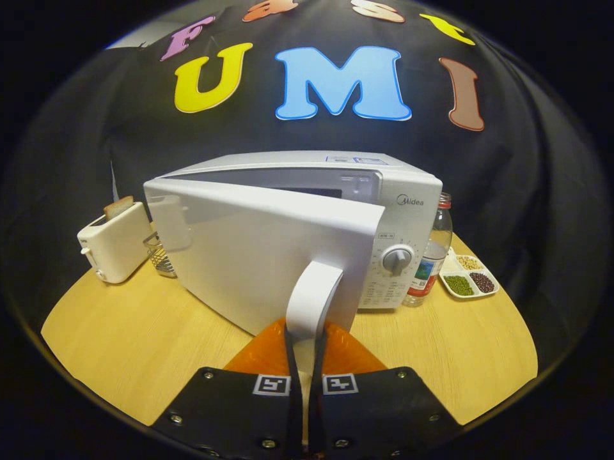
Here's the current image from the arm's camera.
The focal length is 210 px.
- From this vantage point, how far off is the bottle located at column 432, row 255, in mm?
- 247 mm
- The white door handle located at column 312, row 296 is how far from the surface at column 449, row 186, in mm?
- 587 mm
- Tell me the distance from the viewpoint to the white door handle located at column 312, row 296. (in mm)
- 108 mm
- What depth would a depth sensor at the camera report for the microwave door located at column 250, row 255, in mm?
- 150 mm
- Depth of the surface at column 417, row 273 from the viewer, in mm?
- 268 mm
